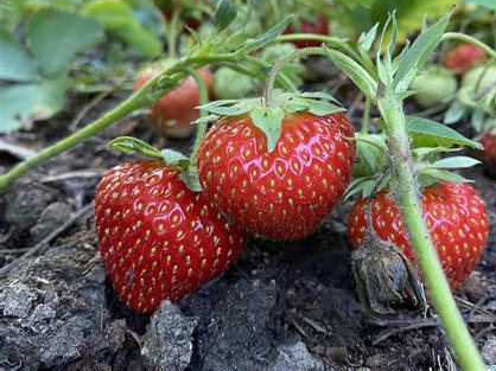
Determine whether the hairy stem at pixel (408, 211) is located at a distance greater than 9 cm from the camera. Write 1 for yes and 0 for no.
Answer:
1
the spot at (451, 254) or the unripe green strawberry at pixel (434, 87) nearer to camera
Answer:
The spot at (451, 254).
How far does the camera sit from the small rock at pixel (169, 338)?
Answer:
22.8 cm.
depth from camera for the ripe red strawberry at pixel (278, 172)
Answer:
22.3 cm.
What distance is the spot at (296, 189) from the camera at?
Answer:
22.4 cm.
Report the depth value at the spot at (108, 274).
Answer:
24.8 cm.
